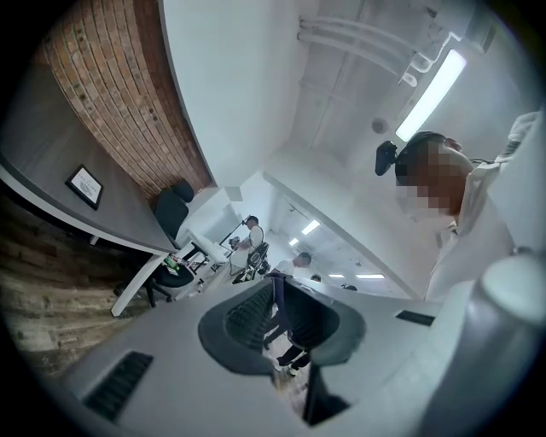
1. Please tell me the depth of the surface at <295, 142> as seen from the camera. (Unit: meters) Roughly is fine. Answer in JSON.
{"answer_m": 2.4}
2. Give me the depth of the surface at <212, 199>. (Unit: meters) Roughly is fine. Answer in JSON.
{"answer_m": 1.6}
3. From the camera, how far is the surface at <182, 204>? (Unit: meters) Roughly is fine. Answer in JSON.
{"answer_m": 1.3}
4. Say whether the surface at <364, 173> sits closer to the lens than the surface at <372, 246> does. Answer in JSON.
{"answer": false}
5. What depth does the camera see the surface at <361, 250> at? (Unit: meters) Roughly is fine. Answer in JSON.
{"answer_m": 1.8}
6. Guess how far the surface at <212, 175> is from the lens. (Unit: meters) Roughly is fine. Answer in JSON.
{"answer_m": 1.4}
